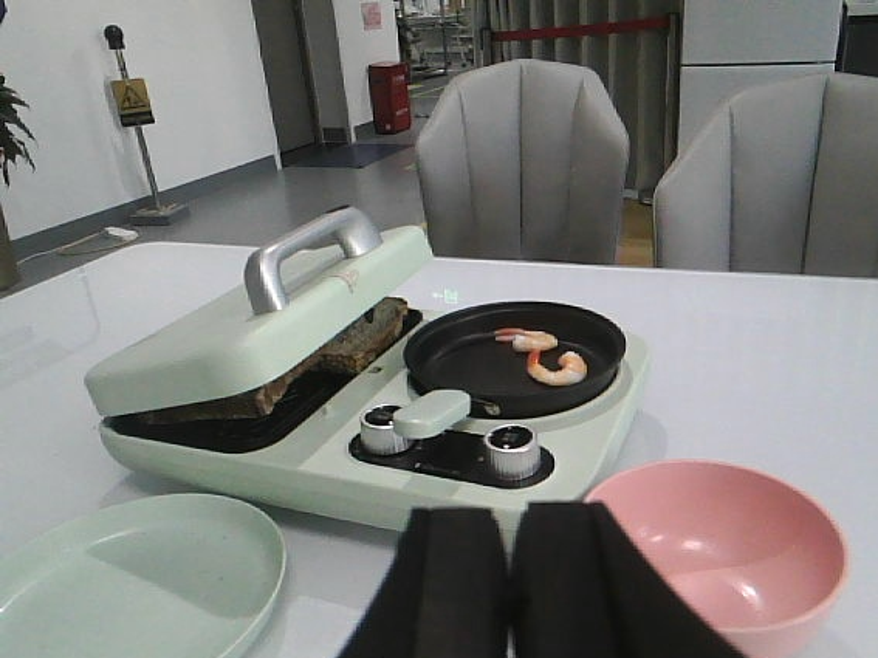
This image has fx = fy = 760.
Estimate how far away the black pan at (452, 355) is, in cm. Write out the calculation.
Real size ≈ 15.6 cm
Edge pixels: (404, 359), (620, 359)
Size in the image = 620 - 404 = 216 px
Distance from the camera = focal length × real size / size in the image = 760 × 15.6 / 216 = 54.9 cm
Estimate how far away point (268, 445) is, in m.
0.49
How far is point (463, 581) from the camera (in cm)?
9.2
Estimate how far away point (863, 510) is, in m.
0.49
